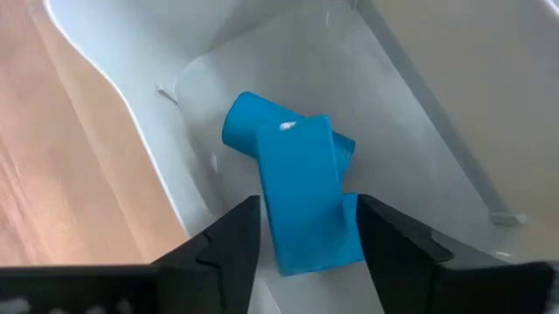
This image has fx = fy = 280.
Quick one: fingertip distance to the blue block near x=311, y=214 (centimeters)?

Looks like 0.4 centimeters.

